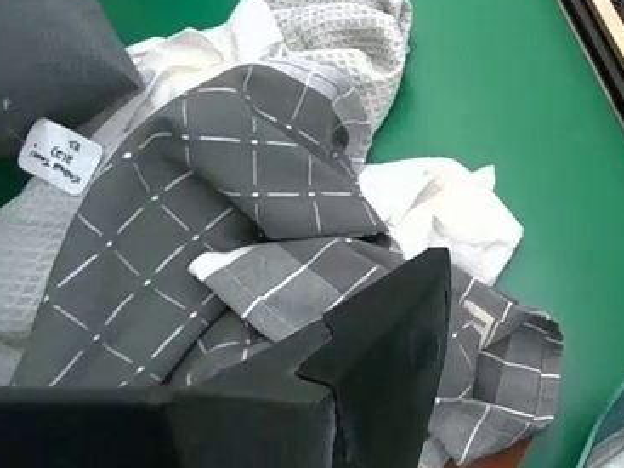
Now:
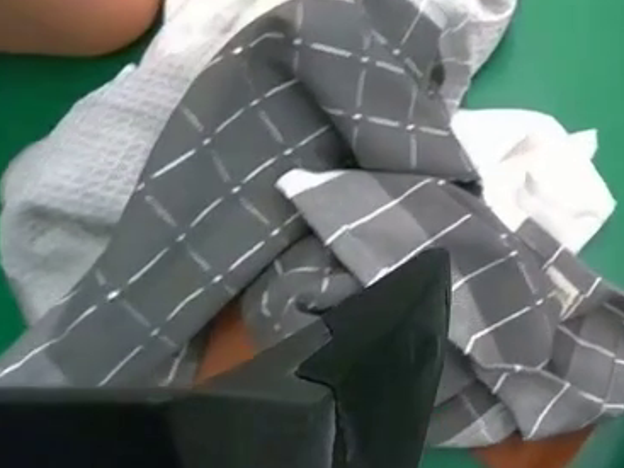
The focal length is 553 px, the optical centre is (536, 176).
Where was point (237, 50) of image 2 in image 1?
[127, 155]
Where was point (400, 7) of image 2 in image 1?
[285, 87]
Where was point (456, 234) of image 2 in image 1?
[366, 286]
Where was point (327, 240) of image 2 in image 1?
[243, 314]
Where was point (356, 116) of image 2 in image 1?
[254, 194]
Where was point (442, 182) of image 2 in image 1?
[350, 240]
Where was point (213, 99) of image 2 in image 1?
[110, 204]
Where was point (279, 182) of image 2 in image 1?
[191, 267]
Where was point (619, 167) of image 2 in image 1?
[522, 193]
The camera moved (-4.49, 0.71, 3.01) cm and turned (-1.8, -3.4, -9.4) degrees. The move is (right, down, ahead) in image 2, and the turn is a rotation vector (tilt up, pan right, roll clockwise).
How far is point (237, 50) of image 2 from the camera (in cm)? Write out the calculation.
Match in image 1: (127, 155)
Lens distortion: too large to triangulate
Depth by eye ≈ 25.8 cm
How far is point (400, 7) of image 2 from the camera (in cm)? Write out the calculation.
Match in image 1: (285, 87)
Lens distortion: small
Without the rotation = (285, 87) rotated by (1.8, 3.4, 9.4) degrees = (341, 35)
Shift in x = 341 - 400 = -59 px
Pixels from centre = 341 - 536 = -195 px
Depth = (focal length · move right - pixels from centre · move ahead) / shift = (553 · (-4.49) - (-195) · 3.01) / (-59) = (-2482.97 - (-586.95)) / (-59) = -1896.02 / (-59) = 32.1 cm
